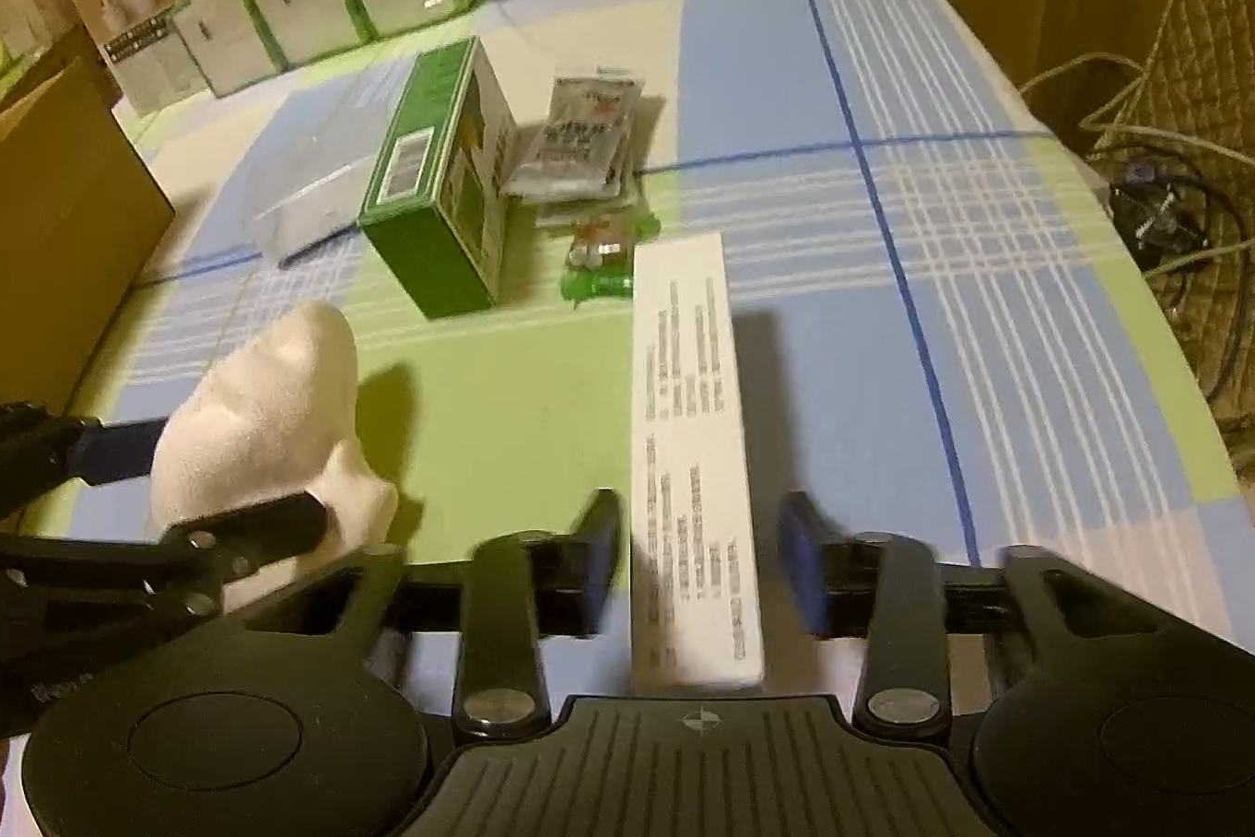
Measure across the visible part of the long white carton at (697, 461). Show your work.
True size ≈ 2.3 cm
Edge pixels: (630, 466), (746, 458)
Size in pixels = √((746 - 630)² + (466 - 458)²) = 116 px
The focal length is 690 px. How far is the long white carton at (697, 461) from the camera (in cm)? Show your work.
Distance from the camera = focal length × true size / size in pixels = 690 × 2.3 / 116 = 13.7 cm
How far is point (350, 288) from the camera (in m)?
0.275
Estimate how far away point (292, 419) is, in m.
0.179
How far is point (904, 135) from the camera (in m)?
0.279
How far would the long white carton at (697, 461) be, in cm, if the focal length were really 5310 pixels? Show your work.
Distance from the camera = focal length × true size / size in pixels = 5310 × 2.3 / 116 = 105.3 cm
